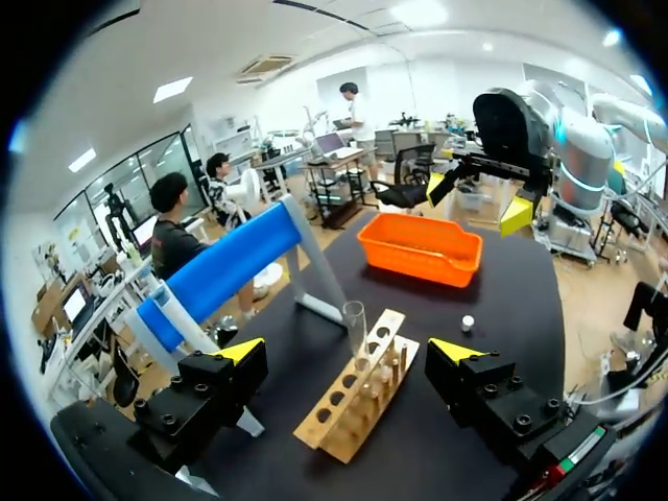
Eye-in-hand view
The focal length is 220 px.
Query: Where along the depth axis is the spot at (436,82), counting from the camera?
A. 3.24 m
B. 1.51 m
Result: A
Query: Measure the straight-line distance from the spot at (237,127) to the spot at (306,197).
A. 6.59 m
B. 2.69 m
C. 4.21 m
Result: B
Query: Tell me the distance between the camera and the spot at (237,127).
A. 9.58 m
B. 3.75 m
C. 5.99 m
D. 15.31 m
Result: B
Query: How far would I have to move to get from the spot at (326,211) to the spot at (332,344) in a straight line?
A. 2.35 m
B. 4.47 m
C. 1.24 m
Result: A
